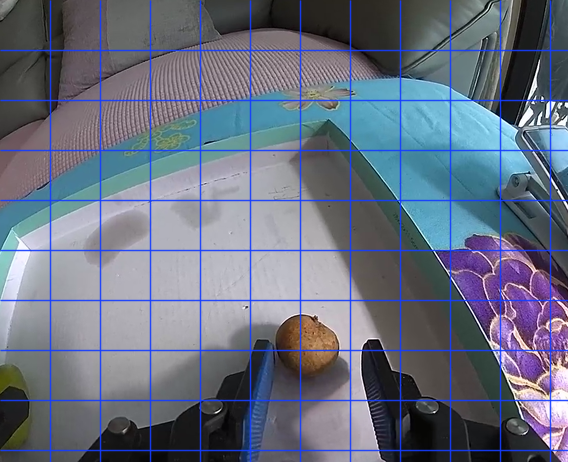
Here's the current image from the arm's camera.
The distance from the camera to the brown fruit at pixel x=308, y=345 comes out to 11.6 cm.
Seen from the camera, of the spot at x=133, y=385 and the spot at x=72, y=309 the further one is the spot at x=72, y=309.
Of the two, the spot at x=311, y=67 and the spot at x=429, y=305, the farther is the spot at x=311, y=67.
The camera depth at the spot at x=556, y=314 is 12.0 cm.
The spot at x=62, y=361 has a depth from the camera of 14.1 cm.
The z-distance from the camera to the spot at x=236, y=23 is 72.6 cm.
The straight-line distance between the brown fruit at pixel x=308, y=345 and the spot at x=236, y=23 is 89.3 cm.
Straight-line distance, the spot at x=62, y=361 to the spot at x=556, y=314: 29.6 cm.
